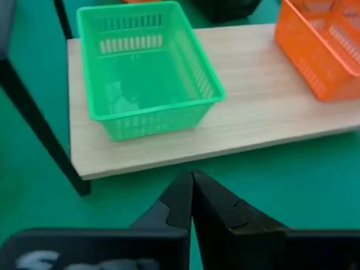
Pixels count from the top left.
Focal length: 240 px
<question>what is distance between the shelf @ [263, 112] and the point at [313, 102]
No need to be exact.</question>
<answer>7 cm</answer>
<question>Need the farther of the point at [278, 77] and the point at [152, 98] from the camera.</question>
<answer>the point at [278, 77]</answer>
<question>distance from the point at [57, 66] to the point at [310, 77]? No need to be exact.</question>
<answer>34 cm</answer>
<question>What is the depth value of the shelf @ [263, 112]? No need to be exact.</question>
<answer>29 cm</answer>
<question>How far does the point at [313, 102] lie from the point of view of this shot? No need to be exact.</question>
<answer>31 cm</answer>
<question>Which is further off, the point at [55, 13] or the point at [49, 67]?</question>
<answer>the point at [55, 13]</answer>
